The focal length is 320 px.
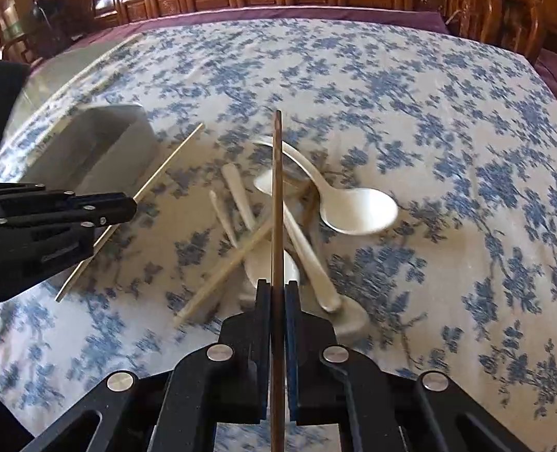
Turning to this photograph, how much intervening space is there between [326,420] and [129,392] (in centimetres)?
4.8

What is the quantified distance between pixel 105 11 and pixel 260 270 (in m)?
1.923

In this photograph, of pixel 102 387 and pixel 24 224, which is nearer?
pixel 102 387

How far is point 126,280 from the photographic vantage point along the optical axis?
0.240 metres

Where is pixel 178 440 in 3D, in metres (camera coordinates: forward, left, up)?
(0.050, 0.019, -0.042)

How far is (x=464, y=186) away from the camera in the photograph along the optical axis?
264mm

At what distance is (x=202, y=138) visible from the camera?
345 mm

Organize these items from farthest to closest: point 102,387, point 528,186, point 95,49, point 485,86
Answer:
point 95,49
point 485,86
point 528,186
point 102,387

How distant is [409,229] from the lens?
244mm

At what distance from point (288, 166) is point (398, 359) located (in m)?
0.198

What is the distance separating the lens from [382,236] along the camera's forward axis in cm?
24.2

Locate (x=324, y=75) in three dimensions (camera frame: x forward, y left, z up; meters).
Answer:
(0.412, -0.065, 0.212)

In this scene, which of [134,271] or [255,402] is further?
[134,271]

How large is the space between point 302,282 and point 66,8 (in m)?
2.246

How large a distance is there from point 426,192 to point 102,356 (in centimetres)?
30.3

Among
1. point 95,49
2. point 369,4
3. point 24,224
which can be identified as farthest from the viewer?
point 369,4

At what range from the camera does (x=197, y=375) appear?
70 millimetres

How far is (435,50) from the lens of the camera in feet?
1.509

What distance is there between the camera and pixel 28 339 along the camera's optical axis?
0.679 feet

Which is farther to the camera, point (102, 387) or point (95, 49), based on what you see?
point (95, 49)

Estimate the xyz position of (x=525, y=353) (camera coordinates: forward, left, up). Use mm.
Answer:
(165, -178, -95)

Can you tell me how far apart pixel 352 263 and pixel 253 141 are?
0.174 meters

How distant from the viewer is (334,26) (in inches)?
21.64
